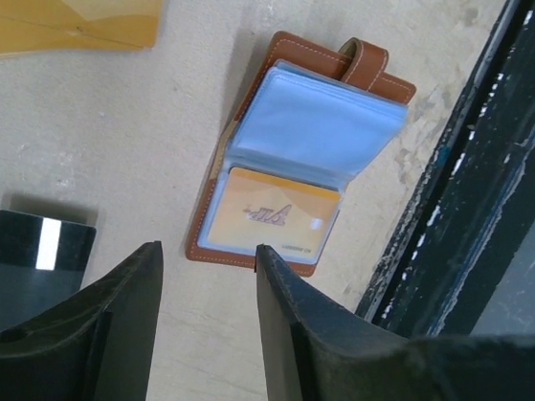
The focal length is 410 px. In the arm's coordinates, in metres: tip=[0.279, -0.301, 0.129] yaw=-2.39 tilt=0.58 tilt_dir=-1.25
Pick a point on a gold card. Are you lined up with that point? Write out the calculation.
Gold card: pixel (275, 211)
Where the gripper would land: (165, 164)
Gap right in the picture ≈ 0.070 m
Gap up in the picture ≈ -0.034 m
Picture right, in the arm's axes = (cos(yaw), sin(yaw)) = (cos(-2.39), sin(-2.39)) = (-0.731, -0.683)
Picture up, in the arm's axes = (-sin(yaw), cos(yaw)) = (0.683, -0.731)
Move = gap right · picture right + gap up · picture up = 0.070 · (-0.731, -0.683) + (-0.034) · (0.683, -0.731) = (-0.074, -0.023) m
New position = tip + move = (0.279, -0.301) + (-0.074, -0.023) = (0.205, -0.324) m
Distance to move = √((-0.074)² + (-0.023)²) = 0.077 m
Lined up (within 0.02 m)? 0.077 ≥ 0.02, so no
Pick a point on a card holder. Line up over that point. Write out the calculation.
Card holder: pixel (320, 115)
Where the gripper would land: (165, 164)
Gap right in the picture ≈ 0.087 m
Gap up in the picture ≈ 0.032 m
Picture right, in the arm's axes = (cos(yaw), sin(yaw)) = (cos(-2.39), sin(-2.39)) = (-0.731, -0.683)
Picture up, in the arm's axes = (-sin(yaw), cos(yaw)) = (0.683, -0.731)
Move = gap right · picture right + gap up · picture up = 0.087 · (-0.731, -0.683) + 0.032 · (0.683, -0.731) = (-0.042, -0.083) m
New position = tip + move = (0.279, -0.301) + (-0.042, -0.083) = (0.237, -0.384) m
Distance to move = √((-0.042)² + (-0.083)²) = 0.093 m
Lined up before moving (within 0.02 m)? 0.093 ≥ 0.02, so no
